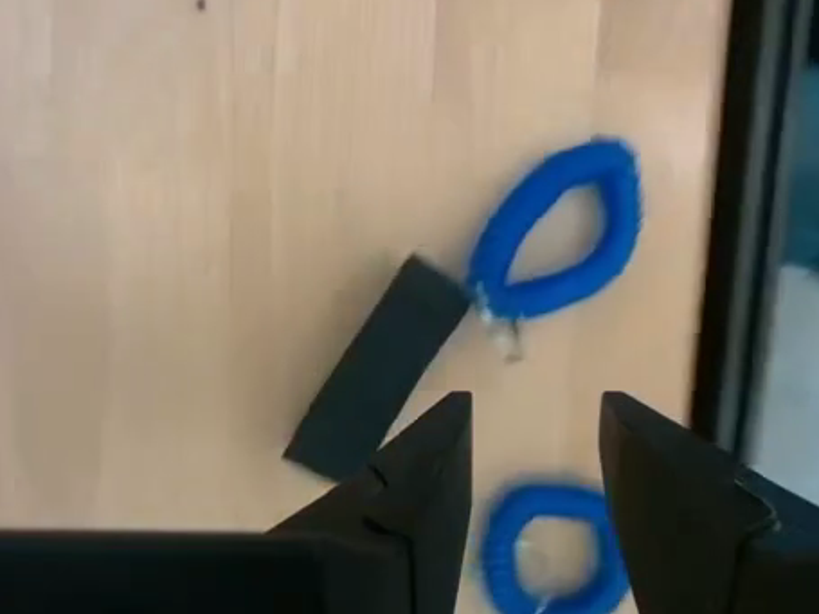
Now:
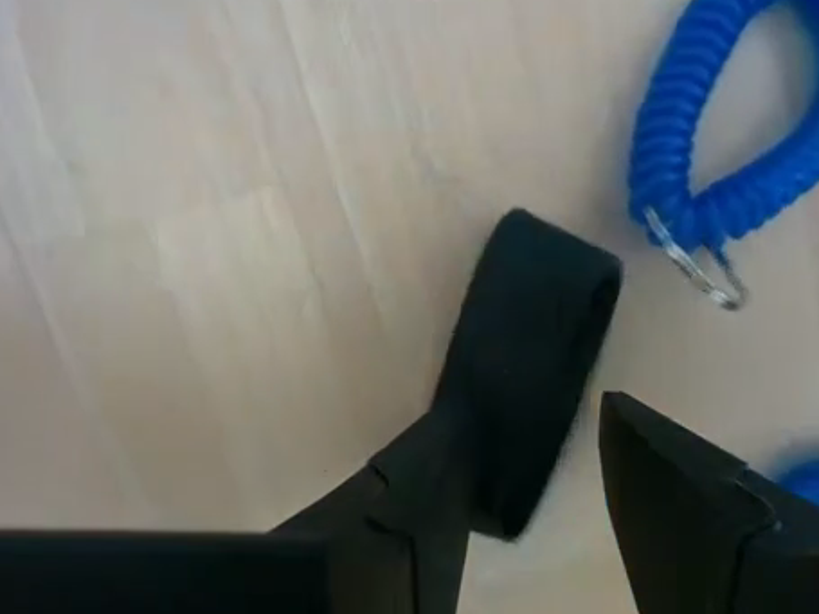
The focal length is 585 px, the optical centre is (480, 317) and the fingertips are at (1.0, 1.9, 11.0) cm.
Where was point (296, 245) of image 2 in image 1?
[224, 223]
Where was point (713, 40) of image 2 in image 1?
[547, 192]
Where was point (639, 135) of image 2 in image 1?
[485, 236]
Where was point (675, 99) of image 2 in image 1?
[514, 220]
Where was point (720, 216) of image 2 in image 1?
[521, 300]
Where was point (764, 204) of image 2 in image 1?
[550, 300]
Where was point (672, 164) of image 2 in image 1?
[501, 259]
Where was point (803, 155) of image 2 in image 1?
[580, 278]
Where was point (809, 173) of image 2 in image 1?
[581, 290]
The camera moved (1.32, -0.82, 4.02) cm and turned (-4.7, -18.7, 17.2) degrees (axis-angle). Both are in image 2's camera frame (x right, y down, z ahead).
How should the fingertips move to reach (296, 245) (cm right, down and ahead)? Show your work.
Same point in image 1: (224, 223)
Lens distortion: small
Without the rotation = (224, 223) rotated by (4.7, 18.7, -17.2) degrees = (404, 231)
Parallax in x = 404 − 296 = 108 px
Pixels from centre = 404 − 480 = -76 px
Depth = (focal length × move right − pixels from centre × move ahead) / parallax = (585 × 1.32 − (-76) × 4.02) / 108 = (772.2 − (-305.52)) / 108 = 1077.72 / 108 = 10.0 cm
Right of the camera = (x − centre x) × depth / focal length = (296 − 480) × 10.0 / 585 = -3.1 cm
Down from the camera = (y − centre y) × depth / focal length = (245 − 317) × 10.0 / 585 = -1.2 cm
From the fingertips = (right, down, depth) − fingertips = (-3.1, -1.2, 10.0) − (1.0, 1.9, 11.0) = (-4.1, -3.1, -1.0) cm
Between the fingers? no
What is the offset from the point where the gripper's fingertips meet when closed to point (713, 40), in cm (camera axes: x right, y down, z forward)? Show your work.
Same point in image 1: (547, 192)
Lens distortion: too large to triangulate
Estimated depth ≈ 9.6 cm
Right of the camera = (x − centre x) × depth / focal length = (713 − 480) × 9.6 / 585 = 3.8 cm
Down from the camera = (y − centre y) × depth / focal length = (40 − 317) × 9.6 / 585 = -4.5 cm
From the fingertips = (right, down, depth) − fingertips = (3.8, -4.5, 9.6) − (1.0, 1.9, 11.0) = (2.8, -6.4, -1.4) cm
Between the fingers? no
